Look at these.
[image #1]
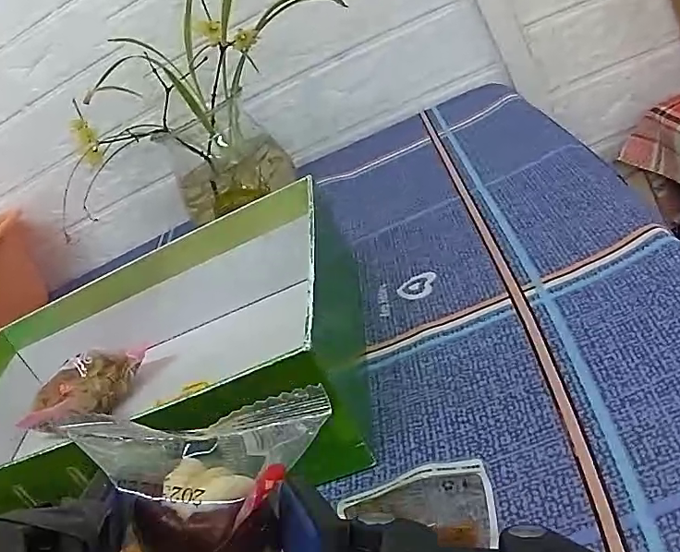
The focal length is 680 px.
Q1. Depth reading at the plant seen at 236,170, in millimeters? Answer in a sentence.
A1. The camera is separated from the plant seen at 236,170 by 616 mm.

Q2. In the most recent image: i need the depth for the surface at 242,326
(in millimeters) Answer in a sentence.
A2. By my estimate, the surface at 242,326 is 473 mm from the camera.

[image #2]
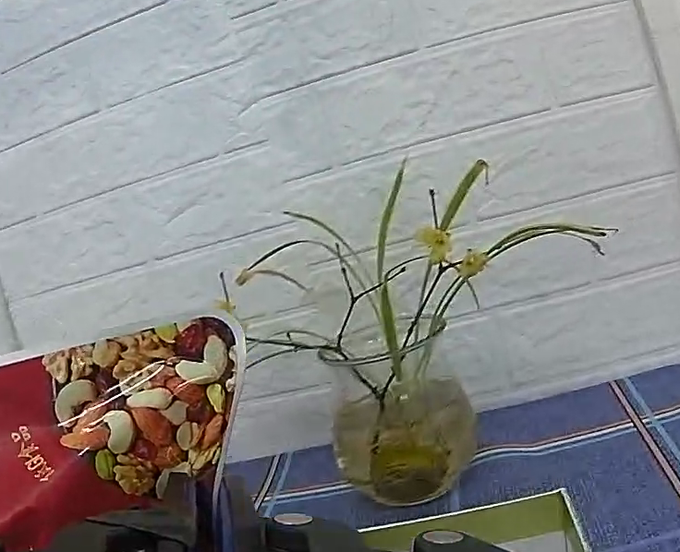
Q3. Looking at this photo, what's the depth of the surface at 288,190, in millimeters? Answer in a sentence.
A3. Along the camera's viewing axis, the surface at 288,190 is 600 mm out.

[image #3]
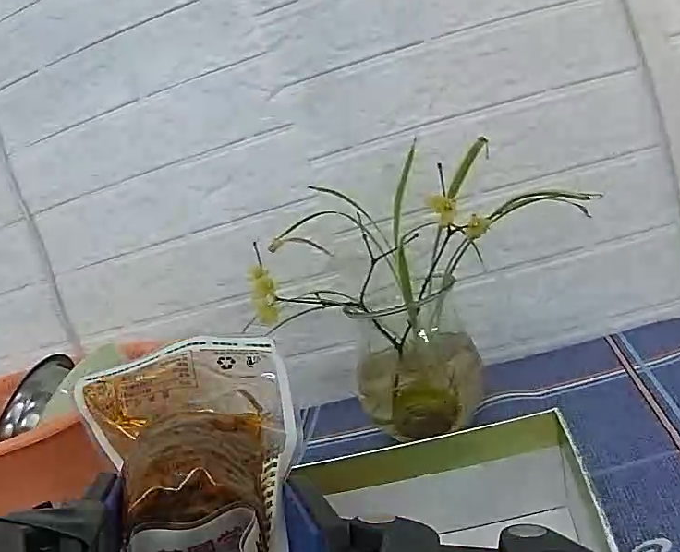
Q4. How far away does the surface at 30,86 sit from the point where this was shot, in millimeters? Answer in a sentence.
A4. By my estimate, the surface at 30,86 is 683 mm from the camera.

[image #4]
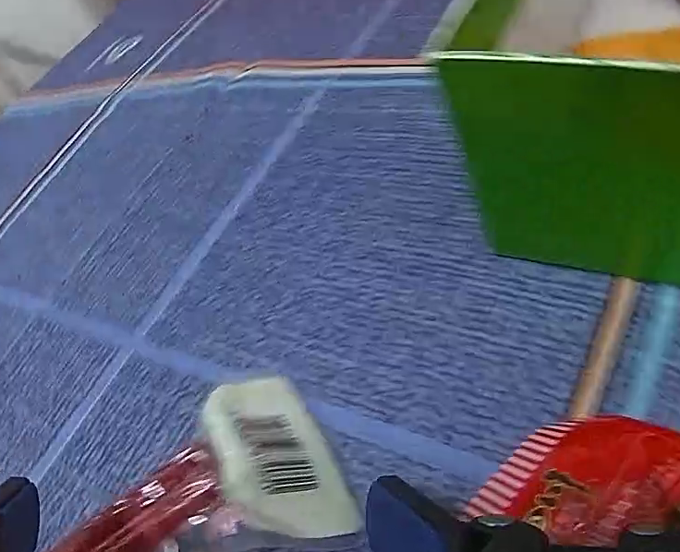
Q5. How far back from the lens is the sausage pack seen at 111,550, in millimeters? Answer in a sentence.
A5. Measured from the camera, the sausage pack seen at 111,550 is 160 mm away.

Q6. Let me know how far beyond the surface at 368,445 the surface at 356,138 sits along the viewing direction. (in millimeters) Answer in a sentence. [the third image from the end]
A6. Seen from the camera, the surface at 356,138 lies further off than the surface at 368,445 by about 83 mm.

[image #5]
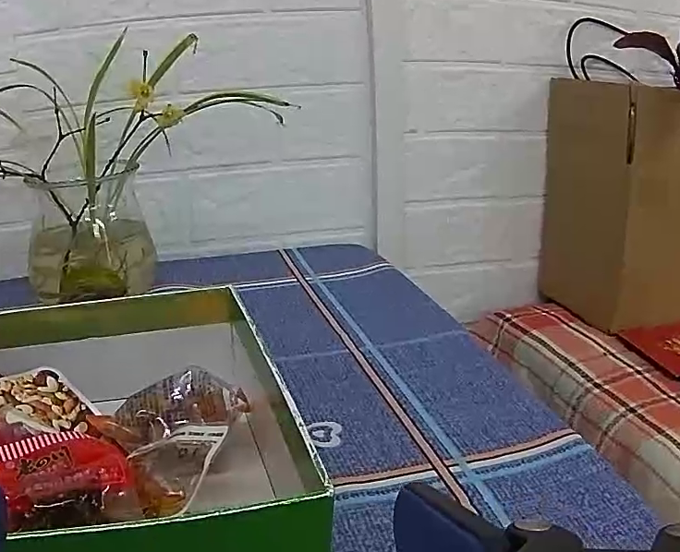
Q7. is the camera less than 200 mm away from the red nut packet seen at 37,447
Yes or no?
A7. no

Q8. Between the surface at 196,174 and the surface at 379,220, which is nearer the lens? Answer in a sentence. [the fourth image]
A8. Of the surface at 379,220 and the surface at 196,174, the one in front from the camera's view is the surface at 379,220.

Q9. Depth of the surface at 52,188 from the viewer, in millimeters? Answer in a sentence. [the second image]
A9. The z-distance from the camera to the surface at 52,188 is 624 mm.

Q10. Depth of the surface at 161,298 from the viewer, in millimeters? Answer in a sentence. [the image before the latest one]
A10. The estimated depth of the surface at 161,298 from the camera is 253 mm.

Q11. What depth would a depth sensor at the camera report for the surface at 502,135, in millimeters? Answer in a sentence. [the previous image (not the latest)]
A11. The camera is separated from the surface at 502,135 by 169 mm.

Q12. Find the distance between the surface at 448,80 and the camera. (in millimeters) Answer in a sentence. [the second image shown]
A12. Seen from the camera, the surface at 448,80 lies at a depth of 565 mm.

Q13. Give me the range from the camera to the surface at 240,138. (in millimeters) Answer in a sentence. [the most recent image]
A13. The surface at 240,138 lies at roughly 673 mm from the camera.

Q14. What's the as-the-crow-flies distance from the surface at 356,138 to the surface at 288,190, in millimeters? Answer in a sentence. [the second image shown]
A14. The estimated distance from the surface at 288,190 to the surface at 356,138 is 76 mm.

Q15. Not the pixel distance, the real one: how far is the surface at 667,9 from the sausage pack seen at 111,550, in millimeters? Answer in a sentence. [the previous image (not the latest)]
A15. Taking depth into account, the surface at 667,9 and the sausage pack seen at 111,550 are 290 mm apart.

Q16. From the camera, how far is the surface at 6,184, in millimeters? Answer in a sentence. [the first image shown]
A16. Relative to the camera, the surface at 6,184 sits at a depth of 751 mm.

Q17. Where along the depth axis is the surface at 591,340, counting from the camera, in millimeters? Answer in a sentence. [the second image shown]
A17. The surface at 591,340 has a depth from the camera of 594 mm.

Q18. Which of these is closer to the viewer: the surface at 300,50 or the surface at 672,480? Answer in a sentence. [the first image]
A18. When the surface at 300,50 and the surface at 672,480 are compared by distance to the camera, the closer is the surface at 672,480.

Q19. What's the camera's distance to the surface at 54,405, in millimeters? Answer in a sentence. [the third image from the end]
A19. The estimated depth of the surface at 54,405 from the camera is 507 mm.

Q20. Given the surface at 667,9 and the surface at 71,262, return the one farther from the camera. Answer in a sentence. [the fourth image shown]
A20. Of the surface at 667,9 and the surface at 71,262, the one farther from the camera is the surface at 71,262.

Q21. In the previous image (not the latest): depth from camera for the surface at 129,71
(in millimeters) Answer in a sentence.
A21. The camera is separated from the surface at 129,71 by 426 mm.

